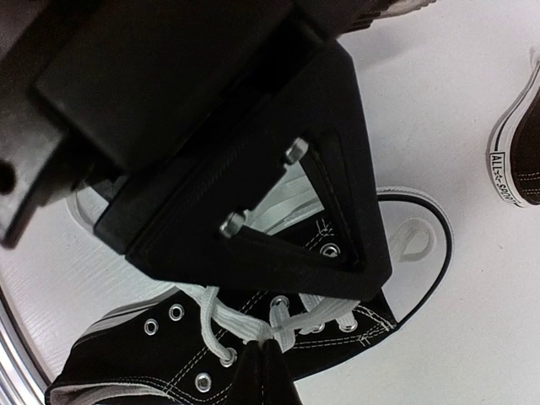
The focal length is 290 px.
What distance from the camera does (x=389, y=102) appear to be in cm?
17.4

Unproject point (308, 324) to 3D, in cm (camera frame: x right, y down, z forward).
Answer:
(1.9, 5.2, 11.7)

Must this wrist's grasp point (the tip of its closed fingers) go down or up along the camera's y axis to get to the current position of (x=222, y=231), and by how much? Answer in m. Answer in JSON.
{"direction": "up", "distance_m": 0.045}

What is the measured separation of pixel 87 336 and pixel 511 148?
29.3 centimetres

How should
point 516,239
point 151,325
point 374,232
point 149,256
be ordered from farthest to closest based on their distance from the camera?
point 516,239 > point 151,325 > point 374,232 > point 149,256

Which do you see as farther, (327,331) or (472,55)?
(472,55)

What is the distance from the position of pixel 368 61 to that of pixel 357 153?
144 millimetres

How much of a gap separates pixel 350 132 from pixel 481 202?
167mm

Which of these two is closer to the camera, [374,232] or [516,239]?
[374,232]

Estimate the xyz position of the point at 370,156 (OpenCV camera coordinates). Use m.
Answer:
(0.028, -0.012, 0.073)

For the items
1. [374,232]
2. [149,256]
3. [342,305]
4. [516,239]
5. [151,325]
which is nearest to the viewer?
[149,256]

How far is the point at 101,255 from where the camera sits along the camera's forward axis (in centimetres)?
17.7

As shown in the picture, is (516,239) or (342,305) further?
(516,239)

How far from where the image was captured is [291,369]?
0.132 metres

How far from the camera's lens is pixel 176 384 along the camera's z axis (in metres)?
0.118

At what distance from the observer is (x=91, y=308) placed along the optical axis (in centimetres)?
17.5

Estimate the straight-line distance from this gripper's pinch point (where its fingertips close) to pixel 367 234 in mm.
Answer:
52

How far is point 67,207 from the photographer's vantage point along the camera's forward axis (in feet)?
0.591

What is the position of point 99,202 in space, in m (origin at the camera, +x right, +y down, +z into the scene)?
(-0.113, -0.001, 0.179)

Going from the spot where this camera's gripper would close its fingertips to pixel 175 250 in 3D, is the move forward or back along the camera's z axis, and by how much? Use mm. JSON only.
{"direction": "back", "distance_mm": 37}

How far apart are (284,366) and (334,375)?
0.120 m

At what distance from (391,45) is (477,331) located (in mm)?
220

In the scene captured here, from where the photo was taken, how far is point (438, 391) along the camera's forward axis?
160 millimetres

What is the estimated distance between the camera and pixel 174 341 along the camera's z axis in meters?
0.129

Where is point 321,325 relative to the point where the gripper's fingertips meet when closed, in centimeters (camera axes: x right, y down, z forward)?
(2.6, 0.9, 3.9)

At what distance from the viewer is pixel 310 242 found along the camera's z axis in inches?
5.25

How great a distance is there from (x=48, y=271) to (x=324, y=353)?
0.669 feet
